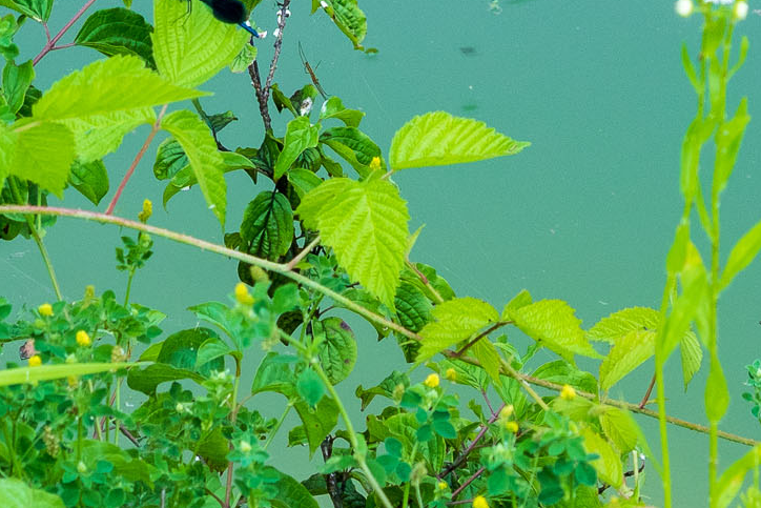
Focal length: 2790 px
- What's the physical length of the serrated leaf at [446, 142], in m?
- I'd put the serrated leaf at [446, 142] at 0.050 m.
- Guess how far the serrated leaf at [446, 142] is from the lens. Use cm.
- Around 102.2 cm.
